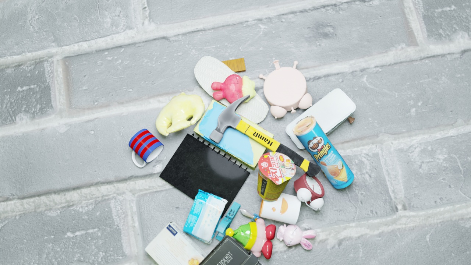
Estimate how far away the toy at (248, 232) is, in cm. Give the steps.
Opposite edges: (228, 228), (270, 257)
Actual span ≈ 14.7 cm
Apparent span = √((270 − 228)² + (257 − 228)²) = 51 px
Focal length ≈ 340 px
Depth = focal length × actual span ÷ apparent span = 340 × 14.7 ÷ 51 = 98.0 cm
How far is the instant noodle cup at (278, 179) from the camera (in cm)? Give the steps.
Opposite edges: (273, 151), (273, 200)
Actual span ≈ 13.3 cm
Apparent span = 200 − 151 = 49 px
Depth = focal length × actual span ÷ apparent span = 340 × 13.3 ÷ 49 = 92.3 cm
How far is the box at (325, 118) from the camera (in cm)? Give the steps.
Opposite edges: (293, 142), (349, 98)
Actual span ≈ 21.4 cm
Apparent span = √((349 − 293)² + (142 − 98)²) = 71 px
Depth = focal length × actual span ÷ apparent span = 340 × 21.4 ÷ 71 = 102.5 cm
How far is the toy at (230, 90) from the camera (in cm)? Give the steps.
Opposite edges: (211, 87), (254, 84)
Actual span ≈ 13.2 cm
Apparent span = √((254 − 211)² + (87 − 84)²) = 43 px
Depth = focal length × actual span ÷ apparent span = 340 × 13.2 ÷ 43 = 104.4 cm
